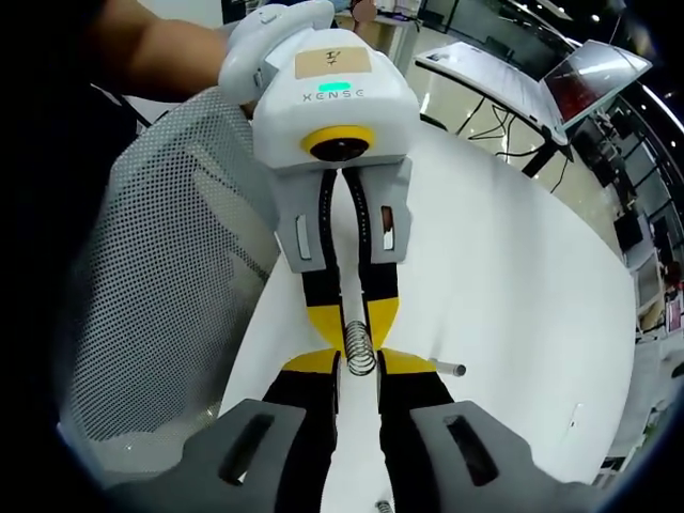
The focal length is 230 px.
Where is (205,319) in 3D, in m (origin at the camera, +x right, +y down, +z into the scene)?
(-0.148, 0.067, 0.191)

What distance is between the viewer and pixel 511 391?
0.201 meters

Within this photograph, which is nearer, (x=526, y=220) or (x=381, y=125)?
(x=381, y=125)

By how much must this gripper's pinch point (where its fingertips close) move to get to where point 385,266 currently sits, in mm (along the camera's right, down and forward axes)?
(17, -54, 9)

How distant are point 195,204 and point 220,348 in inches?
6.31

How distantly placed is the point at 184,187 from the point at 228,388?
0.651 ft

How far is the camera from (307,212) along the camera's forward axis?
0.125 meters

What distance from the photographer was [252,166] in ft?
0.637

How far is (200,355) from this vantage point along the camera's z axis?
0.601ft

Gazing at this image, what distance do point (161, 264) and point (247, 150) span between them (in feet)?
0.412

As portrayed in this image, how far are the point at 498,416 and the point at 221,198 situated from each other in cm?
40.7

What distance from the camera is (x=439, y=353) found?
0.218 m

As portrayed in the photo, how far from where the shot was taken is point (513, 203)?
321 millimetres

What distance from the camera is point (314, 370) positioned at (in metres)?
0.085

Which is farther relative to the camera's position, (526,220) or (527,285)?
(526,220)

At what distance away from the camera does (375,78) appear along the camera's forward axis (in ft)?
0.200

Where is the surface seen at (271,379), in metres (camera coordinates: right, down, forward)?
(-0.079, 0.127, 0.192)

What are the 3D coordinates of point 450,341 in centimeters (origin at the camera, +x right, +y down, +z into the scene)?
(11.2, 9.9, 22.4)

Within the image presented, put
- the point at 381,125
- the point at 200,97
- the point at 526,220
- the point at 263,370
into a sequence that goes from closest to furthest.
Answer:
the point at 381,125 < the point at 200,97 < the point at 263,370 < the point at 526,220

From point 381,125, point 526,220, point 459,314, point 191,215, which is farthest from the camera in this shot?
point 526,220

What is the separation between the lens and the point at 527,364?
0.708 feet

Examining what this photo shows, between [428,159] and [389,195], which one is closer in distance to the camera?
[389,195]

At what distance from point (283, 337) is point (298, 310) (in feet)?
0.105

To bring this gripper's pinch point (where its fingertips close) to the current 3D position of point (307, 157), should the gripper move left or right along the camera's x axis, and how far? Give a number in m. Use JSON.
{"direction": "left", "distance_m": 0.021}

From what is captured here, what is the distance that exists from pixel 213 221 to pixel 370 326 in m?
0.166

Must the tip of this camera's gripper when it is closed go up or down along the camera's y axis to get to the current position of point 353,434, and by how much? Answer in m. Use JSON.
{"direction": "down", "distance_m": 0.122}

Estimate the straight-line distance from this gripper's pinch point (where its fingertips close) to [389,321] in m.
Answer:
0.032
